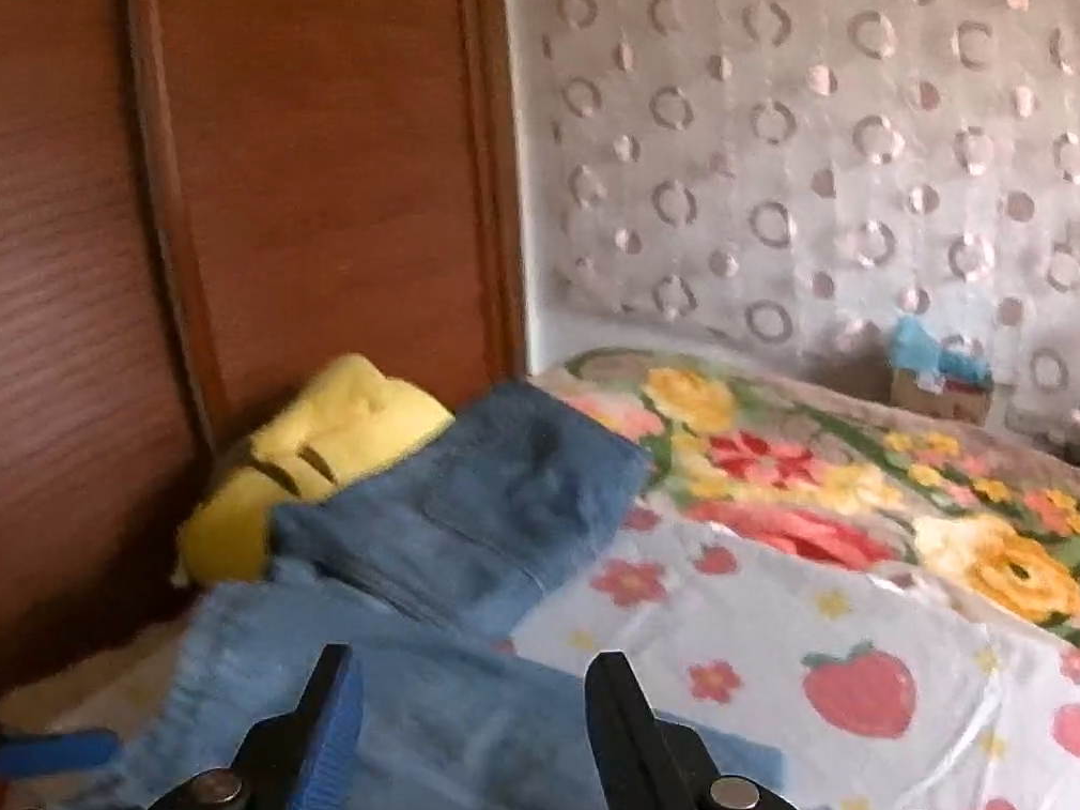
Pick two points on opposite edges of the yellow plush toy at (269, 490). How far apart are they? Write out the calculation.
Real size ≈ 35.0 cm
Edges: (182, 561), (404, 382)
Size in pixels = √((404 - 182)² + (561 - 382)²) = 285 px
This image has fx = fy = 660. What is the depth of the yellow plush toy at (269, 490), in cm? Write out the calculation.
Distance = focal length · real size / size in pixels = 660 · 35.0 / 285 = 81.1 cm
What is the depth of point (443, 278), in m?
1.206
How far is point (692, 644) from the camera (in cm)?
38.5
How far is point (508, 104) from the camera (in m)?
1.990
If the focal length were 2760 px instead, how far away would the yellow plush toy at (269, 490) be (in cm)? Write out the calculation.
Distance = focal length · real size / size in pixels = 2760 · 35.0 / 285 = 338.9 cm
